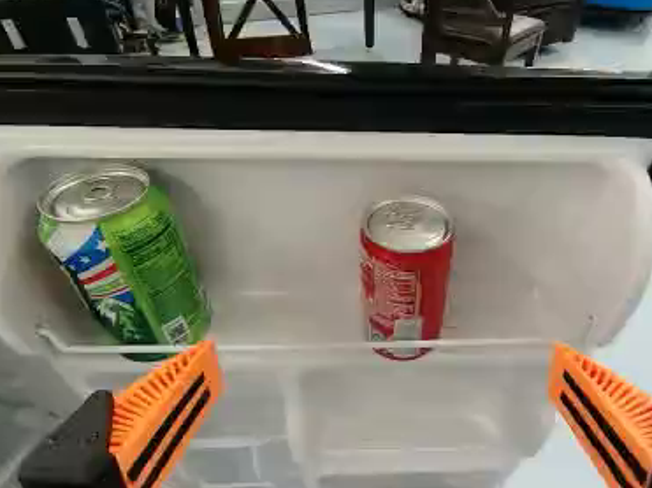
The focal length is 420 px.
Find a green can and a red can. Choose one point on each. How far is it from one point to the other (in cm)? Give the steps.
Green can: pixel (109, 229), depth: about 21.2 cm
Red can: pixel (405, 232), depth: about 23.9 cm
Difference in the image plane: about 15.1 cm
Depth difference = 23.9 - 21.2 = 2.7 cm
Distance = sqrt(difference in the image plane^2 + depth difference^2) = sqrt(15.1^2 + 2.7^2) = 15.3 cm
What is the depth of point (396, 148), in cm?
23.8
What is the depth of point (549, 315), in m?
0.313
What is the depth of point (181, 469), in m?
0.389
